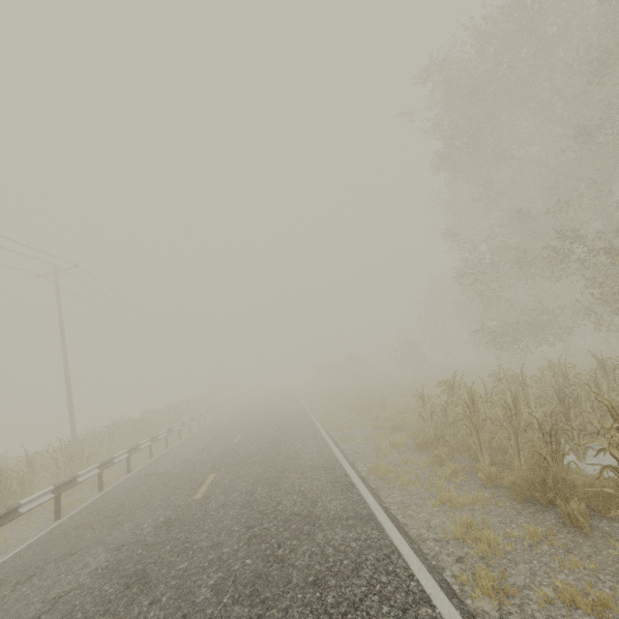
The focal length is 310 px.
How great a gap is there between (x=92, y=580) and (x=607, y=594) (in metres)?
6.49

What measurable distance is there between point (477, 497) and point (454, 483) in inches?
35.0

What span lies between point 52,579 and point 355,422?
430 inches

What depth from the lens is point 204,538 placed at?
17.1 ft

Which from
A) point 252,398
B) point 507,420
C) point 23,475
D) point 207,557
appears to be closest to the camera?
point 207,557

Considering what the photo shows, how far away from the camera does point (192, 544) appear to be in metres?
5.10

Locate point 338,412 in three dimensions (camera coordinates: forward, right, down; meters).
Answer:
(17.44, 1.66, 5.80)

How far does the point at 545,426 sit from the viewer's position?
7.11 metres

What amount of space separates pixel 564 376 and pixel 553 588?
6363mm

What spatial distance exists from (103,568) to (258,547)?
2.54m

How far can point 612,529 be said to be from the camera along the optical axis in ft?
13.3

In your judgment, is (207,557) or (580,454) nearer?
(207,557)

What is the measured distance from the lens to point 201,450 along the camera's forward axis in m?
12.7

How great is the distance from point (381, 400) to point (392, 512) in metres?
9.96

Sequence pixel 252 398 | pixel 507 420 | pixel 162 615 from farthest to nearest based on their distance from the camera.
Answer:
pixel 252 398 > pixel 507 420 > pixel 162 615

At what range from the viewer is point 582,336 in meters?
23.0

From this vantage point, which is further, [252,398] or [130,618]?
[252,398]

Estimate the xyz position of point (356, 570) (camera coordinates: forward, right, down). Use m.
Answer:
(3.86, 0.58, 3.25)

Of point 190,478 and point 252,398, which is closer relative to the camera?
point 190,478

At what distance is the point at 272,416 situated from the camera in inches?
744
